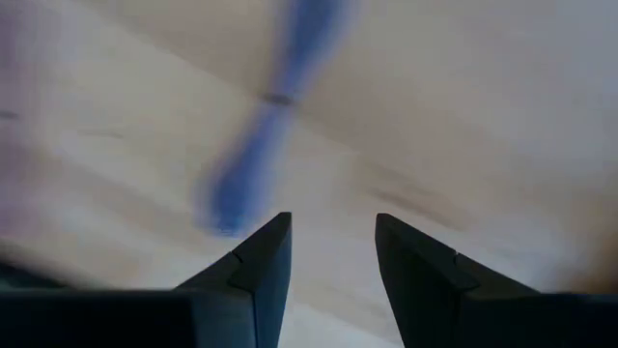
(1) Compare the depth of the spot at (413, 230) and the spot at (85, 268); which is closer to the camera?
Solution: The closer one is the spot at (413, 230).
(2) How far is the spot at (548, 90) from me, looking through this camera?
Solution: About 7.2 in.
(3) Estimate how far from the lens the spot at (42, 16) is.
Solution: About 6.6 in.
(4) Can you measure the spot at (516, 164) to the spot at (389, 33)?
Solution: That's roughly 4.6 in.
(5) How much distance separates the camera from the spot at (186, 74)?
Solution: The spot at (186, 74) sits about 7.0 in away.
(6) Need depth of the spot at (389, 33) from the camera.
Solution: Looks like 6.7 in.
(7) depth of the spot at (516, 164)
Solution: 7.9 in.
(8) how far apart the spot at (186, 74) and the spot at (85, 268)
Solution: About 6.5 in apart.
